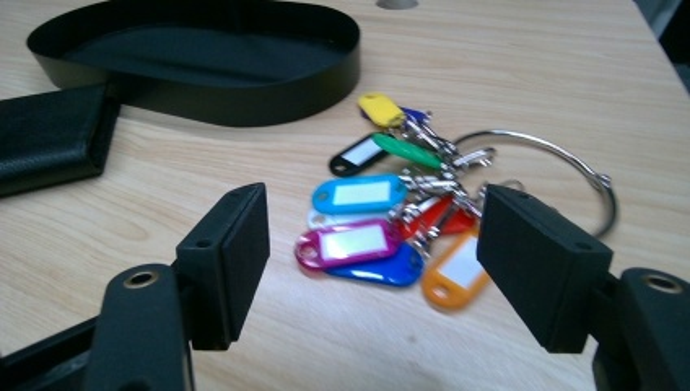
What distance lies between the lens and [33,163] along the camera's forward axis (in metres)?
0.196

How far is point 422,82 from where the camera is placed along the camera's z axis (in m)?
0.276

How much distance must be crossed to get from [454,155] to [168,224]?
0.154 m

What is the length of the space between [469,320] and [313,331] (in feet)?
0.201

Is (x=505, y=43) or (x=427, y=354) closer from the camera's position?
(x=427, y=354)

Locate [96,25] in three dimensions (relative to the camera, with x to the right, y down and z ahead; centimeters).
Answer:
(-25.3, -17.4, 35.9)

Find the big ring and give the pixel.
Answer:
(555, 168)

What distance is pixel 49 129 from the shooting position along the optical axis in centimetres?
21.7

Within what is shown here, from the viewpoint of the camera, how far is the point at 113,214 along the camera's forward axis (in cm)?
18.7

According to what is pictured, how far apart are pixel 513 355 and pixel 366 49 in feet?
0.903

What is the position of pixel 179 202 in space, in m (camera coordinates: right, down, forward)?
(-0.089, 0.004, 0.191)

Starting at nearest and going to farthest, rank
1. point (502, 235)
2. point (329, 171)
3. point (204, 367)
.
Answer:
point (502, 235) → point (204, 367) → point (329, 171)

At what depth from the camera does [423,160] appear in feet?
0.615

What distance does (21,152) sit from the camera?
20.2cm

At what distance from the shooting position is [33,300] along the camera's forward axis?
6.00 inches

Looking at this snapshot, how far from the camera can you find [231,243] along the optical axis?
2.81 inches

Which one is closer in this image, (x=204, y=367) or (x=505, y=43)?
(x=204, y=367)

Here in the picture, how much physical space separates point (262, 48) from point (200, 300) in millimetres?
310
